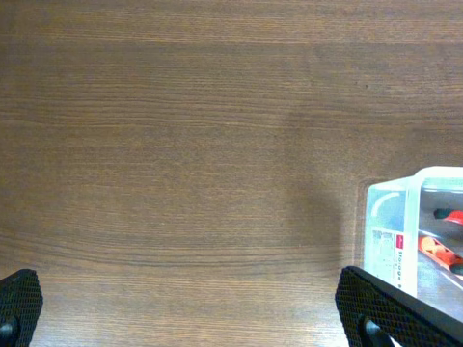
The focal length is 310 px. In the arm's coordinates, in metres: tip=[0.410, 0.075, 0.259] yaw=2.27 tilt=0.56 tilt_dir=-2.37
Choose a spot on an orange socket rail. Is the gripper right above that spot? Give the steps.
Orange socket rail: pixel (431, 247)
Where the gripper would land: (201, 227)
Gap right in the image ~ 0.246 m
Gap up in the image ~ -0.019 m
Image right, in the arm's axes = (cos(yaw), sin(yaw)) = (cos(2.27), sin(2.27)) = (-0.644, 0.765)
Image up, in the arm's axes = (-sin(yaw), cos(yaw)) = (-0.765, -0.644)
Move = gap right * image right + gap up * image up = 0.246 * (-0.644, 0.765) + (-0.019) * (-0.765, -0.644) = (-0.144, 0.200) m
Goal = tip + move = (0.410, 0.075) + (-0.144, 0.200) = (0.266, 0.275) m
Distance to move = sqrt((-0.144)**2 + 0.200**2) = 0.246 m
Lined up (within 0.02 m)? 0.246 >= 0.02, so no
